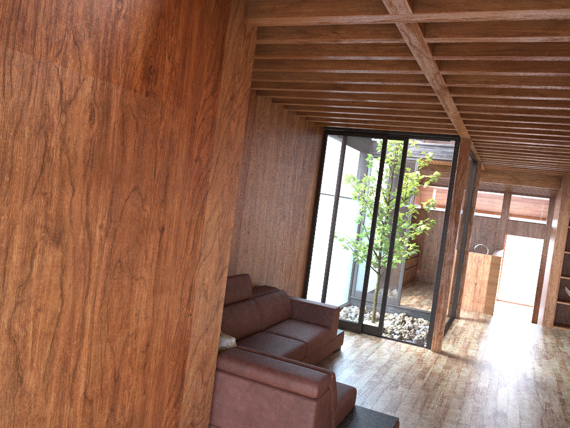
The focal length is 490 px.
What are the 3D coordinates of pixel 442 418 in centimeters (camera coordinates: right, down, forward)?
(108, 146, 358)

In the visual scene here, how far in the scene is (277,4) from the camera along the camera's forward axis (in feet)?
7.75

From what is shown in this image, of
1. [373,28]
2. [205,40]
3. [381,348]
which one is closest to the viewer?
[205,40]

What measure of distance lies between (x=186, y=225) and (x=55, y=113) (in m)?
0.82

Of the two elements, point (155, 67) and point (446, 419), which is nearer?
point (155, 67)

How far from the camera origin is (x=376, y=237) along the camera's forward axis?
565cm

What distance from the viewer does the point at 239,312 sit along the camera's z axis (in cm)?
387

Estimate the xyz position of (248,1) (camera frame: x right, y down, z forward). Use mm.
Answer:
(-219, -1055, 2425)

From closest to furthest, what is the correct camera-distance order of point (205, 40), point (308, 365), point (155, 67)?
point (155, 67) < point (205, 40) < point (308, 365)

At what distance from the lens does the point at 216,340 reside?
258cm

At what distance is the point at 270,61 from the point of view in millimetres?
3344

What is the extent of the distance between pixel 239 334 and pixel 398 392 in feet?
4.55

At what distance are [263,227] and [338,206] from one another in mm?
1341

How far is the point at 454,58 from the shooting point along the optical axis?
2.62 metres

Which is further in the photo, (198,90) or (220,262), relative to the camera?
(220,262)

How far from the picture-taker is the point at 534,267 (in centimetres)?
1178

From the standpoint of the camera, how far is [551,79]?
115 inches

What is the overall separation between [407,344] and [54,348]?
4.45 metres

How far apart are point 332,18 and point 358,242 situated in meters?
3.66

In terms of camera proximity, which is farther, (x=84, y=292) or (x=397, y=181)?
(x=397, y=181)

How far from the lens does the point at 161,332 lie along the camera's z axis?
215 centimetres

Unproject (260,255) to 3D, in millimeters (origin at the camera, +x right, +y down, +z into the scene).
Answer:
(-318, 374, 4776)

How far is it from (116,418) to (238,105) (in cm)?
151
